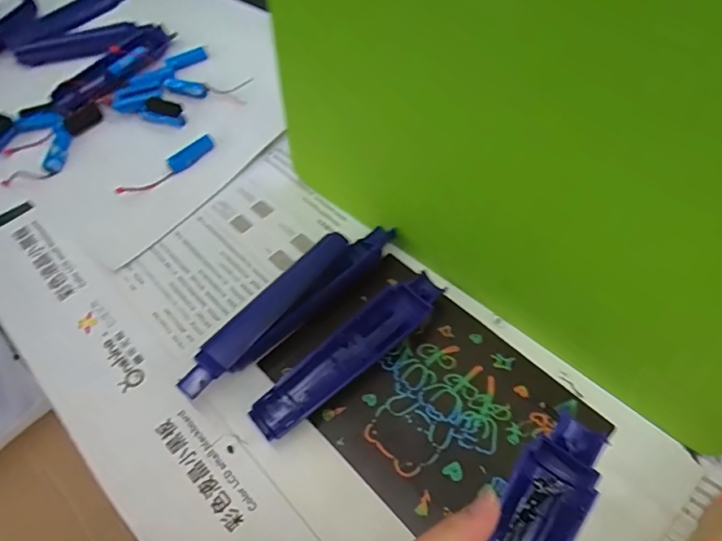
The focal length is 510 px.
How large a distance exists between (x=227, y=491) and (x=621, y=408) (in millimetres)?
272

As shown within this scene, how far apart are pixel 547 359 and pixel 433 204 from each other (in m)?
0.25

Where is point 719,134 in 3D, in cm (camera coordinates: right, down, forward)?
(42.6, -16.2, 60.4)

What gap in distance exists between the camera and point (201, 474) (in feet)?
1.12

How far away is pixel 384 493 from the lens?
1.085ft

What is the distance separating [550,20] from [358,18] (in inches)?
9.99

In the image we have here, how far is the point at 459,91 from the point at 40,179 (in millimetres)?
420

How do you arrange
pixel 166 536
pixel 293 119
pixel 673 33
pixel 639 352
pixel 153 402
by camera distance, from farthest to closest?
pixel 639 352 > pixel 673 33 > pixel 293 119 > pixel 153 402 > pixel 166 536

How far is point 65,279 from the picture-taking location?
42.8 centimetres

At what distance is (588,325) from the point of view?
2.170 feet

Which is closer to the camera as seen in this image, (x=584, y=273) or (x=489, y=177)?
(x=489, y=177)

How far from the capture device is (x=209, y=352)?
0.36m

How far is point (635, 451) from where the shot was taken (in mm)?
333

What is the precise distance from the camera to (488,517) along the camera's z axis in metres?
0.24

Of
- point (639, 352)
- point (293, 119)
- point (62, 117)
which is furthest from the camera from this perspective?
point (639, 352)

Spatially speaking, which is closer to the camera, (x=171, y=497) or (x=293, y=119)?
(x=171, y=497)

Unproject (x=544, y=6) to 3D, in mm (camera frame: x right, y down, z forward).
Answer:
(189, -273, 524)

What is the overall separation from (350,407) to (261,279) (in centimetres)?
13.8

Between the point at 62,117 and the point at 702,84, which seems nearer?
the point at 62,117

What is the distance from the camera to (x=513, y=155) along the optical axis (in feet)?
1.94

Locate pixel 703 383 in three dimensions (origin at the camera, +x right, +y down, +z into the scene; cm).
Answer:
(42.5, 14.0, 62.9)

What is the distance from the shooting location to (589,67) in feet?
1.89

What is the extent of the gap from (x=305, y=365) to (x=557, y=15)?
45.3 centimetres
